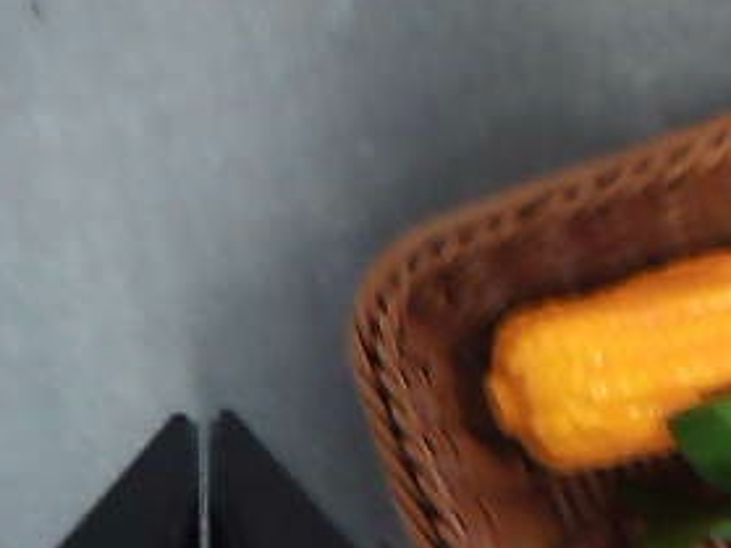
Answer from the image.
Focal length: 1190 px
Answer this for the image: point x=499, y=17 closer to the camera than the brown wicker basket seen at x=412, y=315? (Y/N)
N
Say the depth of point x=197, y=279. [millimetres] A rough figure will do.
416 mm
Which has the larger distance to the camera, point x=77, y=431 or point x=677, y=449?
point x=77, y=431
